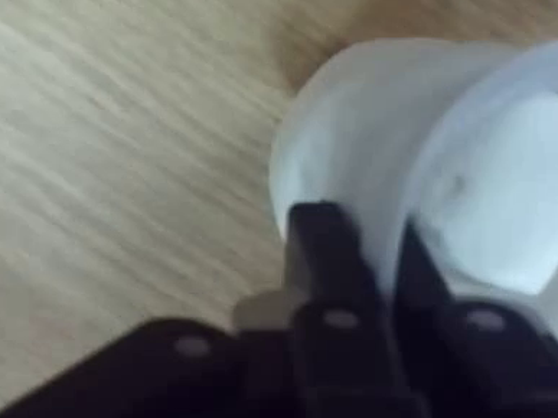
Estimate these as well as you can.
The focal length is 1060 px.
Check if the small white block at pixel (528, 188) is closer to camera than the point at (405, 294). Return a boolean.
False
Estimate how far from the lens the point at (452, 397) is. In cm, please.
13
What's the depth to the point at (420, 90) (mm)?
169
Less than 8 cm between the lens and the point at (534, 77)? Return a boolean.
False
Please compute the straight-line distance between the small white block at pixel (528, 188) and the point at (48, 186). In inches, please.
4
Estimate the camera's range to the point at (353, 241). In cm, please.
16
